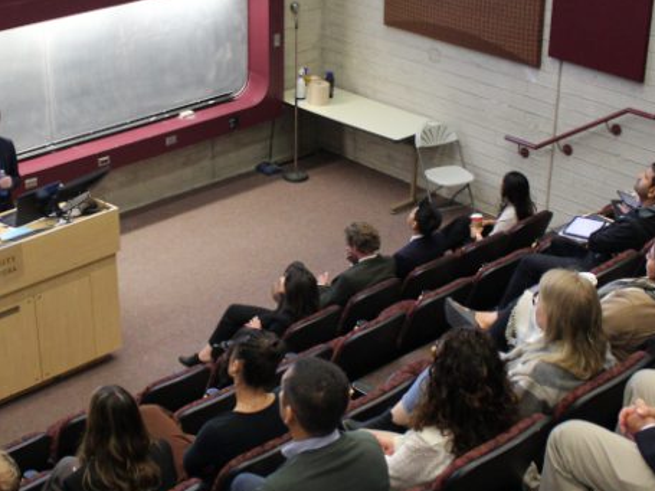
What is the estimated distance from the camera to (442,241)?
23.8 feet

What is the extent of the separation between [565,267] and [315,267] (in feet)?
10.4

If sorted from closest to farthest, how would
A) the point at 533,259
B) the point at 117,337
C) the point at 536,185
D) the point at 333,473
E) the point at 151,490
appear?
the point at 333,473 < the point at 151,490 < the point at 533,259 < the point at 117,337 < the point at 536,185

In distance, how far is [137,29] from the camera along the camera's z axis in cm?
987

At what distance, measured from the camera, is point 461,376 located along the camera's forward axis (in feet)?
13.6

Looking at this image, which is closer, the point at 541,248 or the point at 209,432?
the point at 209,432

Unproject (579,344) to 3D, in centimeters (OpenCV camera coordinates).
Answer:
(92, 36, 452)

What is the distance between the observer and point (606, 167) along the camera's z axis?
9417 mm

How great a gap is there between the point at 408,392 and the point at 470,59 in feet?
19.2

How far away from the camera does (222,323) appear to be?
6955 millimetres

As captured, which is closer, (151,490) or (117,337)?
(151,490)

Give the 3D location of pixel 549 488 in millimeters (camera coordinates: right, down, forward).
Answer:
(702, 772, 3932)

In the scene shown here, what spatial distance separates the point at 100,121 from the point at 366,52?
8.46ft

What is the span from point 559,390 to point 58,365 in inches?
163

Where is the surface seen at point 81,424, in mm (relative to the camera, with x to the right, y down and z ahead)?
(-1190, 862, 5802)

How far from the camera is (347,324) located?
21.7 ft

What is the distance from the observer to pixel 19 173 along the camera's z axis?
28.5ft

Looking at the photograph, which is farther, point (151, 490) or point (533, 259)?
point (533, 259)

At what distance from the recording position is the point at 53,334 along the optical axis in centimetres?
765

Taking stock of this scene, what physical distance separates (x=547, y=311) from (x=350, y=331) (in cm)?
211

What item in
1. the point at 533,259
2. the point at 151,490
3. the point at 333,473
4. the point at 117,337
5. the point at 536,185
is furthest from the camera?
the point at 536,185

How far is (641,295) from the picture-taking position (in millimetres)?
5052

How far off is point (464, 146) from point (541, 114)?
89cm
